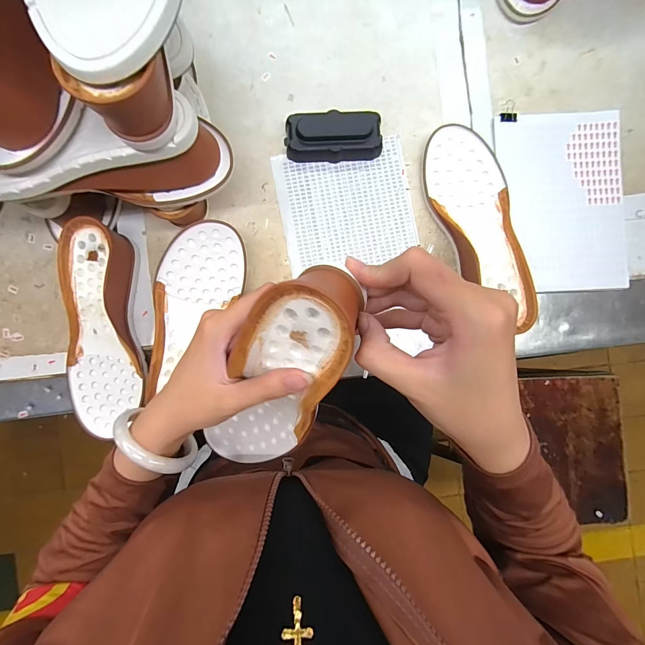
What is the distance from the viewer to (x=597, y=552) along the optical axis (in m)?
1.281

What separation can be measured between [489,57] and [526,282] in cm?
28.6

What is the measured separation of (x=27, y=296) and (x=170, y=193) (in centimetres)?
23.1

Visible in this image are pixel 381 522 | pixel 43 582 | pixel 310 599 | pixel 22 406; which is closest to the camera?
pixel 310 599

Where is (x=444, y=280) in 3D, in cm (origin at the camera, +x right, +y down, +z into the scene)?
(6.1, -2.1, 16.5)

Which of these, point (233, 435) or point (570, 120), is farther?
point (570, 120)

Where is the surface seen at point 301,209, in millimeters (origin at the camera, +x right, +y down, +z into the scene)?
(-25, -133, 384)

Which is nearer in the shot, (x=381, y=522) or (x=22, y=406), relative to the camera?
(x=381, y=522)

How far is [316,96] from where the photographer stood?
388 millimetres

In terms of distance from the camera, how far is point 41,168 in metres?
0.241

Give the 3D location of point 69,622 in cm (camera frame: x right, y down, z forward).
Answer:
(-13.7, 16.2, 17.2)

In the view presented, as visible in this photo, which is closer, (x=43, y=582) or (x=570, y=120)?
(x=43, y=582)

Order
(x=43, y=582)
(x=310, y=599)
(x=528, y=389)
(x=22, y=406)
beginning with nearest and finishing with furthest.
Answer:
(x=310, y=599)
(x=43, y=582)
(x=22, y=406)
(x=528, y=389)

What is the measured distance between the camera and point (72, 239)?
326 millimetres

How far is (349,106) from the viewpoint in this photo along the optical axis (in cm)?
39.0

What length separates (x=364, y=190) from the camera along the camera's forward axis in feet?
1.278

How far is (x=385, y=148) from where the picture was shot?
1.287 feet

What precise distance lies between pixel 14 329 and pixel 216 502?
34.6 centimetres

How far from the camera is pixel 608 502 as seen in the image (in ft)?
2.127

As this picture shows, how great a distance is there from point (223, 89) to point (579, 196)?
44.5 cm

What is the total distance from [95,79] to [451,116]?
0.371 m

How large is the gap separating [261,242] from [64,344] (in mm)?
265

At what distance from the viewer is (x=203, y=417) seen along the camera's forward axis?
22.5 centimetres
